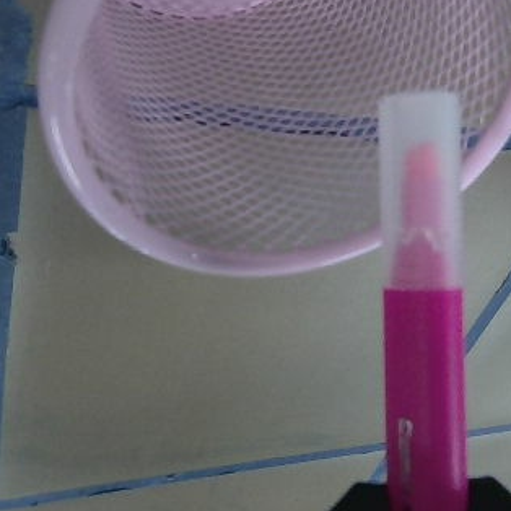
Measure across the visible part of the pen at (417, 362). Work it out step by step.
Real size ≈ 1.4 cm
Opposite edges: (384, 363), (464, 361)
Size in pixels = √((464 - 384)² + (363 - 361)²) = 80 px
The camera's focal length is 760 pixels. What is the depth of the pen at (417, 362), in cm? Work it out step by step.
Distance from the camera = focal length · real size / size in pixels = 760 · 1.4 / 80 = 13.3 cm
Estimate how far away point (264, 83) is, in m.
0.199
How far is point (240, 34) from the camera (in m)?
0.213
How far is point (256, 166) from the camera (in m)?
0.178
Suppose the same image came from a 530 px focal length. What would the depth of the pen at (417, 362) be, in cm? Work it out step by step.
Distance from the camera = focal length · real size / size in pixels = 530 · 1.4 / 80 = 9.3 cm
